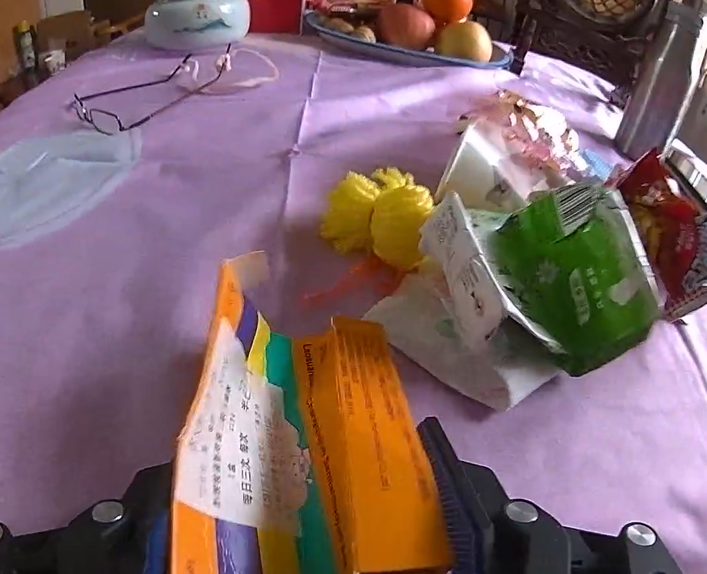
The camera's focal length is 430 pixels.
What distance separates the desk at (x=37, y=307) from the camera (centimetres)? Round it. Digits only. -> 15
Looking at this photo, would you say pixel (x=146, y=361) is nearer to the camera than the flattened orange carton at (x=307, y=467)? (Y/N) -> N
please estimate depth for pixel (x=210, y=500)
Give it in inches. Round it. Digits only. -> 3
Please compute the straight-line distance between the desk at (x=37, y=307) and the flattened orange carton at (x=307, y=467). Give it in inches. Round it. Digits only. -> 6
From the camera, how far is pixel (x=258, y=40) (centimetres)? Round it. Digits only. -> 50
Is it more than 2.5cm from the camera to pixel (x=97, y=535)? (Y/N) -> Y
